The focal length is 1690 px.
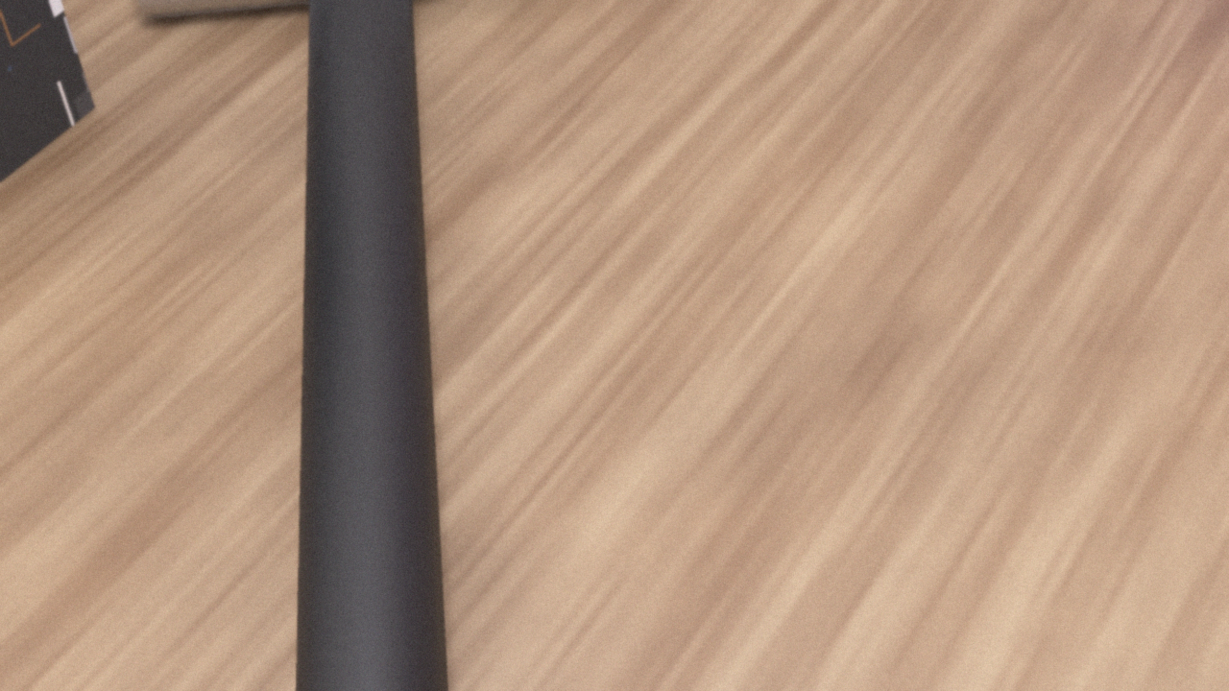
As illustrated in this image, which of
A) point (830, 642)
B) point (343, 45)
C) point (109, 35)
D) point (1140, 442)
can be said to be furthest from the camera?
point (109, 35)

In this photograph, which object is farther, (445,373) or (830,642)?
(445,373)

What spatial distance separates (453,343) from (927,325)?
0.320 feet

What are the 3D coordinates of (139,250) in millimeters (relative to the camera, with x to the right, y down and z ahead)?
(-104, -21, 372)

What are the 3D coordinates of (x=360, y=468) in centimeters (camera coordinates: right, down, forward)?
(-4.4, 2.1, 29.4)

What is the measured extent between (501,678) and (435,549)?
0.025 m

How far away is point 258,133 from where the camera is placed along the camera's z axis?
15.66 inches

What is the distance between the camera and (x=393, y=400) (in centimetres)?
30.7

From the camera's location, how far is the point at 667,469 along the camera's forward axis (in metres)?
0.324

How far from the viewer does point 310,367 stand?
0.317 m

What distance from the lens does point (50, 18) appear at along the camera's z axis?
1.254 ft

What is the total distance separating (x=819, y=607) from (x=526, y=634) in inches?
2.06

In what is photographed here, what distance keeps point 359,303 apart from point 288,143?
0.287 ft

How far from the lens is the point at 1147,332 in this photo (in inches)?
13.56

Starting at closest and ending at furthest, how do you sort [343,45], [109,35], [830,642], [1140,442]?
[830,642] → [1140,442] → [343,45] → [109,35]

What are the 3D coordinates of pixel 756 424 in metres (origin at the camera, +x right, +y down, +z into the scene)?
(0.028, 0.015, 0.331)

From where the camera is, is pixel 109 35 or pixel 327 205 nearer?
pixel 327 205

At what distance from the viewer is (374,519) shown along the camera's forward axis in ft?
0.939

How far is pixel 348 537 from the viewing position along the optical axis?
284mm

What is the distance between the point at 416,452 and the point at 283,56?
15.4cm

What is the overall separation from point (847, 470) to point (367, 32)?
150 mm

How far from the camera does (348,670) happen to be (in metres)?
0.266

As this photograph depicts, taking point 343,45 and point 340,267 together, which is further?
point 343,45
